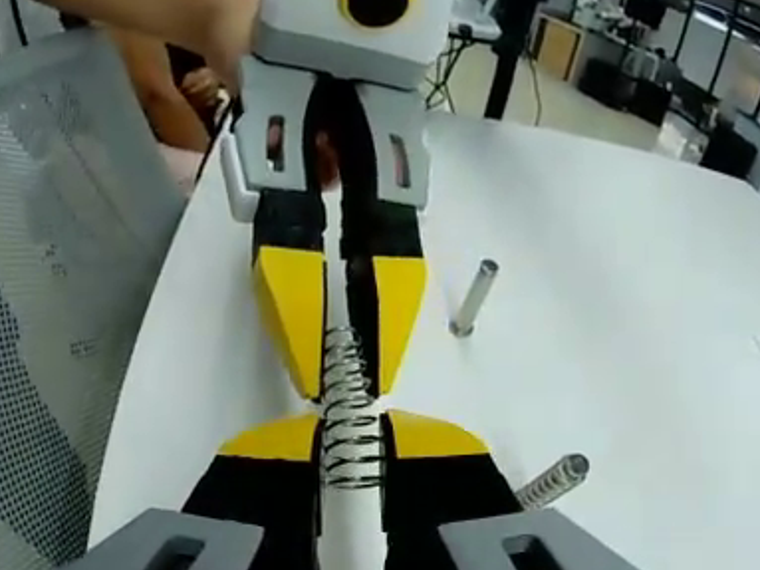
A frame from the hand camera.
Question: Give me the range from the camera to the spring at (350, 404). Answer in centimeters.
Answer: Looks like 12.1 cm.

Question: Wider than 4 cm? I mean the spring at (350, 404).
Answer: No.

